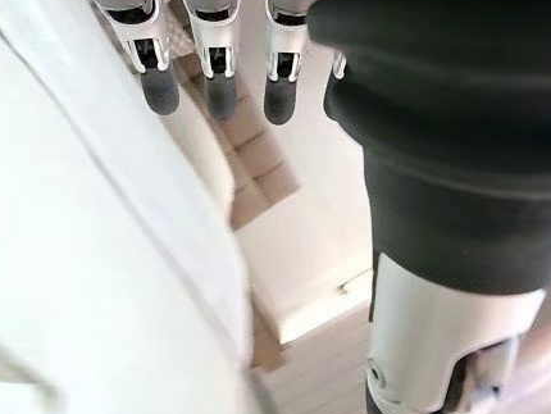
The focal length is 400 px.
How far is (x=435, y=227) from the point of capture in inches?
2.62

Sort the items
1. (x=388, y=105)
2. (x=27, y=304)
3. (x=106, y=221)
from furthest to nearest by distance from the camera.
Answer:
(x=106, y=221) > (x=27, y=304) > (x=388, y=105)

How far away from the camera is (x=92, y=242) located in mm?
476

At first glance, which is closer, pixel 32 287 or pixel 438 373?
pixel 438 373

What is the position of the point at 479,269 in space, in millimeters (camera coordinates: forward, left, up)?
(68, -33, -10)

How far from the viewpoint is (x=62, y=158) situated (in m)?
0.508

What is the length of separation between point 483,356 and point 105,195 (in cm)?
58.2

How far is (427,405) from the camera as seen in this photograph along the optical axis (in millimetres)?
84

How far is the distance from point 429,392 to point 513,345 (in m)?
0.018

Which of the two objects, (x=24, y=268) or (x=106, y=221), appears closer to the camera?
(x=24, y=268)

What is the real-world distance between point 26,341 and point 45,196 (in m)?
0.177

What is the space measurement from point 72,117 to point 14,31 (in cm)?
13.8

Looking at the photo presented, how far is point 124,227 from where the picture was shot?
0.590 metres

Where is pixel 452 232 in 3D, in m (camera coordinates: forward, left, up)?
(0.066, -0.028, -0.004)

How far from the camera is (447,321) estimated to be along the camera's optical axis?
7.4 cm

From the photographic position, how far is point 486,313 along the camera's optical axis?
72mm

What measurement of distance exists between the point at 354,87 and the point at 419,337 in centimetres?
4.8

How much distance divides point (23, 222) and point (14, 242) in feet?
0.103

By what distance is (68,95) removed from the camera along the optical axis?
630 mm

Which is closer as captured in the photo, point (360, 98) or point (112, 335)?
point (360, 98)

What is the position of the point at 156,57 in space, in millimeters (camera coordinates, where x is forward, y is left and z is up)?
(139, 41, 52)

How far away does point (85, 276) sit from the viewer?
1.391 ft

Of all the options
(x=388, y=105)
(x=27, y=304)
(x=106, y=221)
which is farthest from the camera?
(x=106, y=221)
